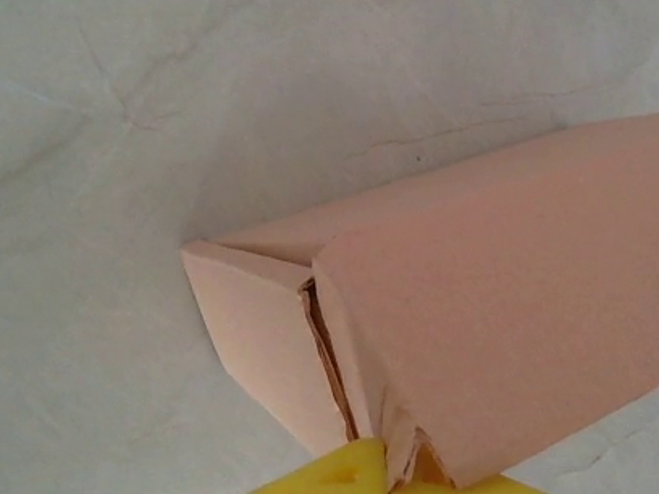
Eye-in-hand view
Is pixel (218, 217) set back farther from the camera than pixel (587, 367)? Answer yes or no. Answer: yes
Is pixel (84, 76) set back farther from the camera than pixel (375, 186)? Answer yes or no. Answer: no
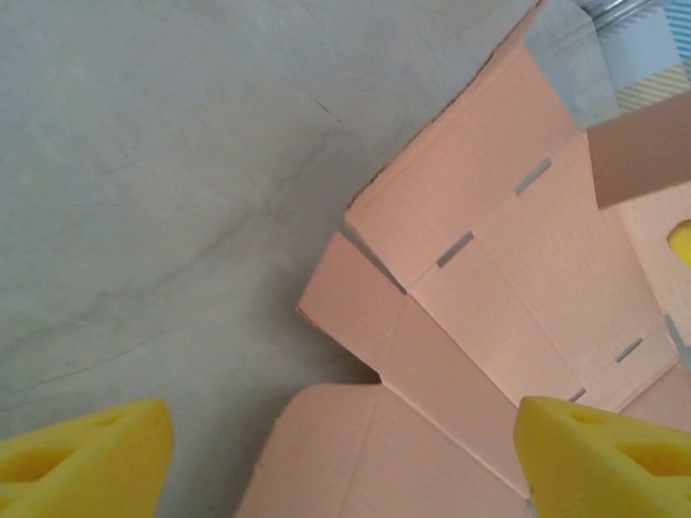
Is pixel (221, 146) set back farther from the camera than pixel (517, 312)? Answer yes or no. Answer: no
Is pixel (89, 244) set back farther from the camera than pixel (192, 29)? Answer yes or no. Answer: no
